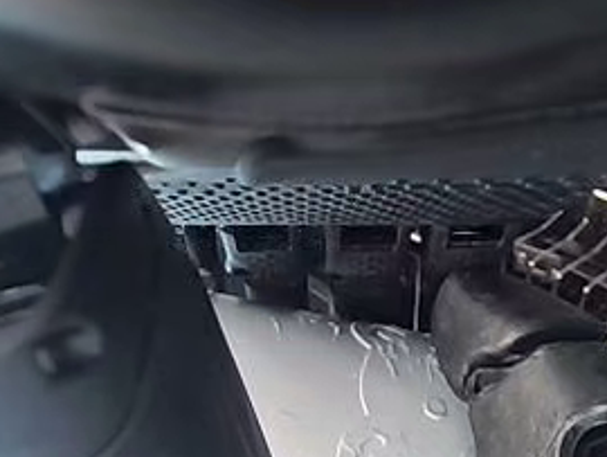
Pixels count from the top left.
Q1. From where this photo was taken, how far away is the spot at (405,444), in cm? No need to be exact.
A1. I'd estimate 9 centimeters.

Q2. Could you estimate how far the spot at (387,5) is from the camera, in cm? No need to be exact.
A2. About 5 centimeters.

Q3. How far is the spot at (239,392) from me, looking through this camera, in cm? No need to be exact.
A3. Somewhere near 7 centimeters.

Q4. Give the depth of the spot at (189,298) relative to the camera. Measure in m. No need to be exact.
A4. 0.07 meters.

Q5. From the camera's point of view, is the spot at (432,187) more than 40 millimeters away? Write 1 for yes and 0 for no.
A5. 1

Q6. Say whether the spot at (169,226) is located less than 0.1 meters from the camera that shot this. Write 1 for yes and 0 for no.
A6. 1

